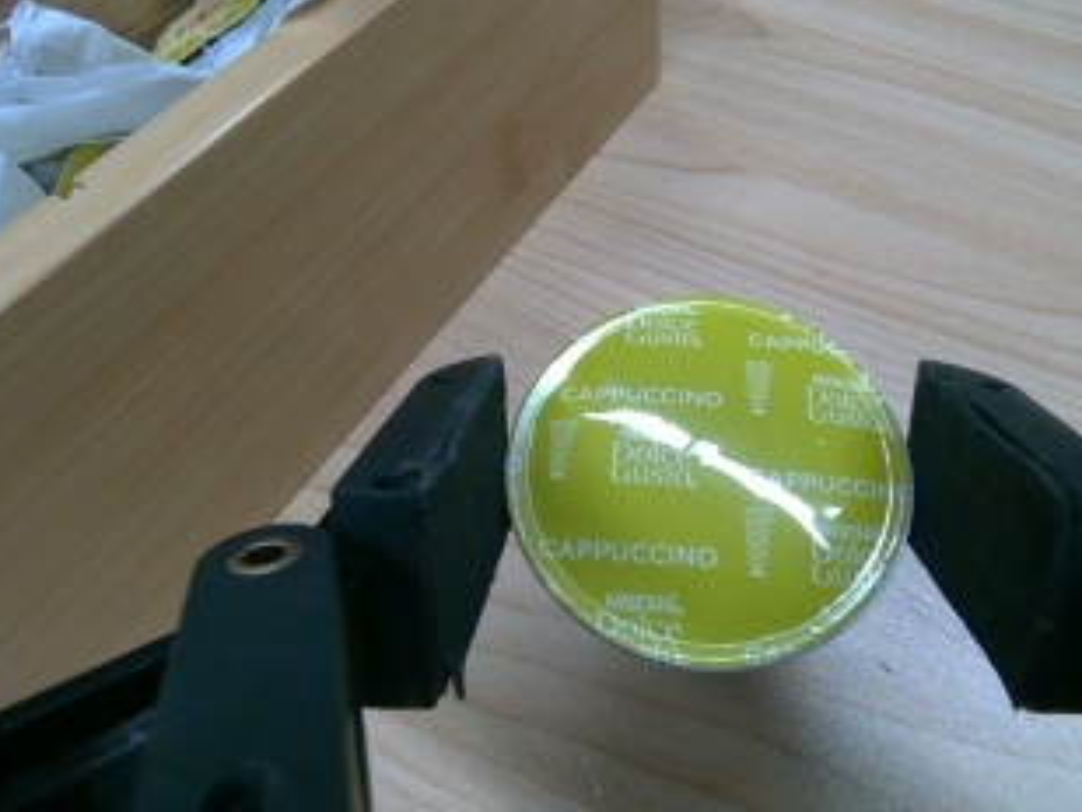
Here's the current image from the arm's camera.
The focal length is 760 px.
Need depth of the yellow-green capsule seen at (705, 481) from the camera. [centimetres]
Roughly 8.5 centimetres
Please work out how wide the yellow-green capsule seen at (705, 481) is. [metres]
Roughly 0.045 metres
